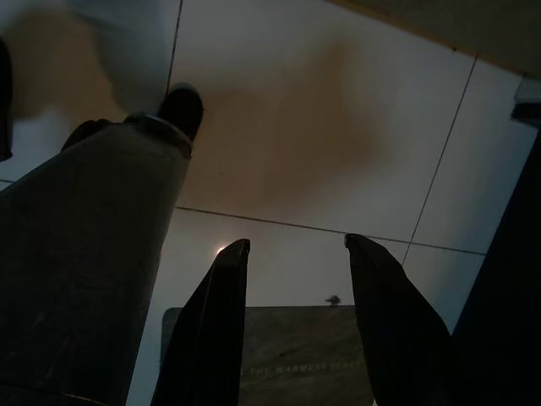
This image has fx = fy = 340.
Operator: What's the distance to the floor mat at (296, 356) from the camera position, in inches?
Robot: approx. 31.0 in
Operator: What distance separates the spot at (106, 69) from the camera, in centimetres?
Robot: approx. 53.9 cm
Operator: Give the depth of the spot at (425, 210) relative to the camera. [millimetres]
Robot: approx. 763 mm
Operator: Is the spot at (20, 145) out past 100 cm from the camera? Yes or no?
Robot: no
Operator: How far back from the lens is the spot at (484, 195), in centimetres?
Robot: approx. 80.1 cm
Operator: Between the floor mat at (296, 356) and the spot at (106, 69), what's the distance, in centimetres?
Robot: approx. 70.0 cm
